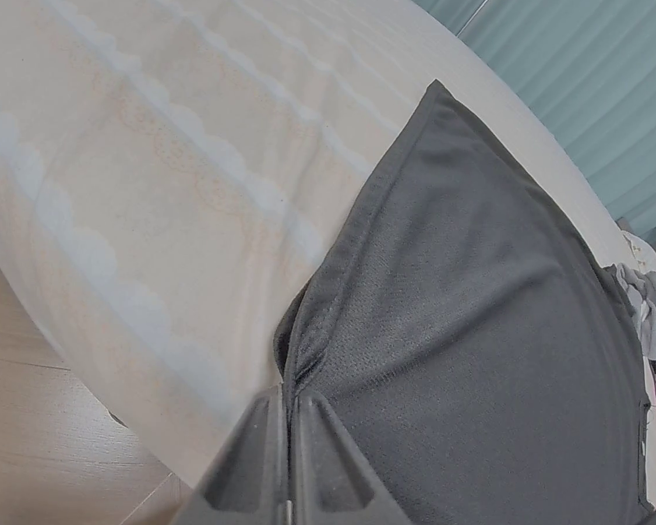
Please tell me the depth of point 522,33 as seen from the camera. (in mm) approx. 1069 millimetres
Compare the depth of point 275,247 and point 516,214. Which is farther? point 516,214
What distance separates point 232,287 from the camera, in mm? approx. 113 millimetres
Ranking point 556,300 and point 204,18 by distance from the camera, which comes out farther? point 556,300
Report the point-to-point distance between point 516,214 and point 383,251. (in mm) approx. 209 millimetres
If you measured straight from point 275,247 to point 232,287 with a ruler, what would you get, in mm? approx. 28 millimetres
the depth at point 383,251, in mm? approx. 158 millimetres
